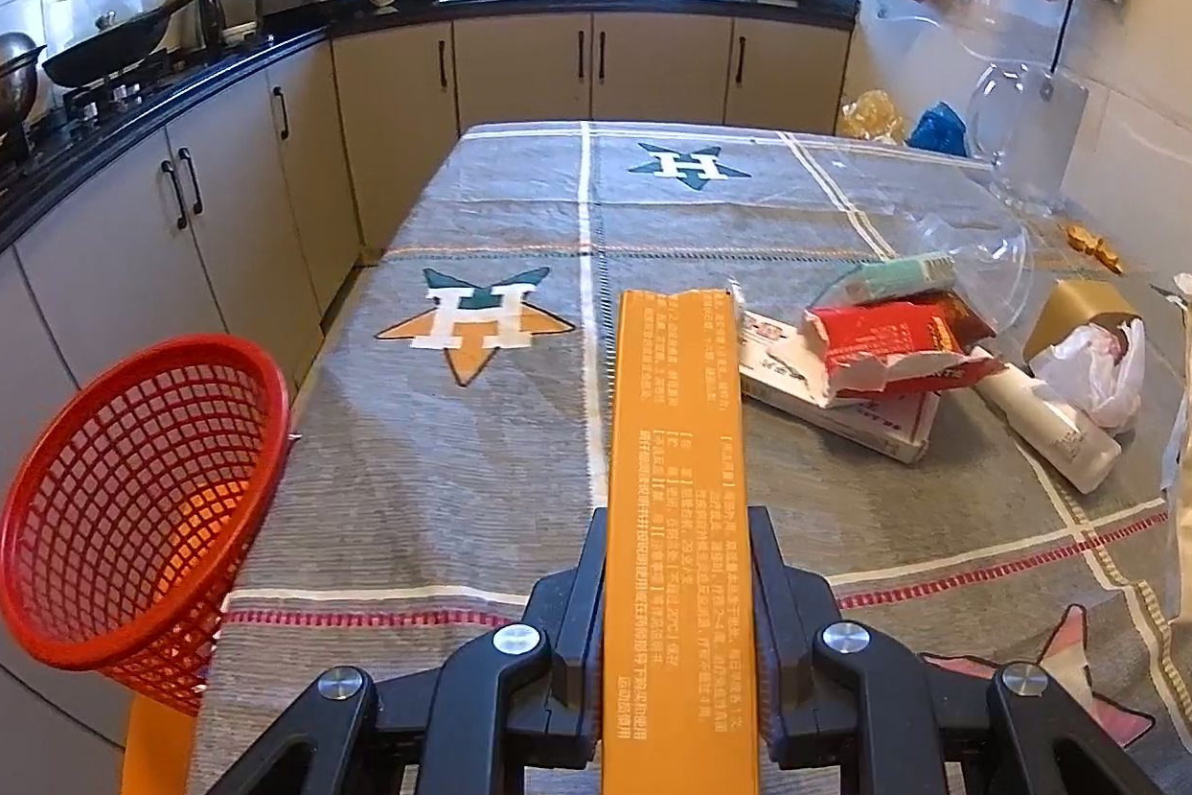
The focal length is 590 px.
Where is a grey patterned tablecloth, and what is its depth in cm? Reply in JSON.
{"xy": [456, 462], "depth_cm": 22.0}
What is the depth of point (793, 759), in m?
0.066
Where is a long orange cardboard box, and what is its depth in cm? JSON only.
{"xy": [679, 529], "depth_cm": 9.3}
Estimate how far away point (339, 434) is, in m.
0.220
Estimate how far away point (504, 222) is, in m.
0.382
